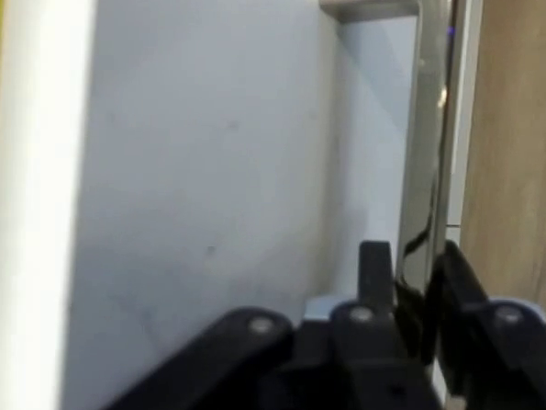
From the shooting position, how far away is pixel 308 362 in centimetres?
11.8

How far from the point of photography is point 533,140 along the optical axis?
896 mm

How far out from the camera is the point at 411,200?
15.6 centimetres

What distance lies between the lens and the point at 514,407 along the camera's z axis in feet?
0.348

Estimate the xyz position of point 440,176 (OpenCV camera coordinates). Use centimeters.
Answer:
(3.8, -0.6, 15.4)

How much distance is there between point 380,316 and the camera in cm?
12.6

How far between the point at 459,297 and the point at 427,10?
0.066 meters

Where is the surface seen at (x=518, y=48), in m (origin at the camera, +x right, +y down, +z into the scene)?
(0.332, -0.212, 0.911)

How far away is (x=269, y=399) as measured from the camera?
11.7cm

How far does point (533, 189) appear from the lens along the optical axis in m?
0.893

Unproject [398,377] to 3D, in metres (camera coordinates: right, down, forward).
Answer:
(0.019, 0.026, 0.100)

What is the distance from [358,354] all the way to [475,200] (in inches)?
33.81

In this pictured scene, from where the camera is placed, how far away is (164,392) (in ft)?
0.336

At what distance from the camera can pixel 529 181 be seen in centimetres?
89.5

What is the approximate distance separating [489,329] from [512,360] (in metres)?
0.014
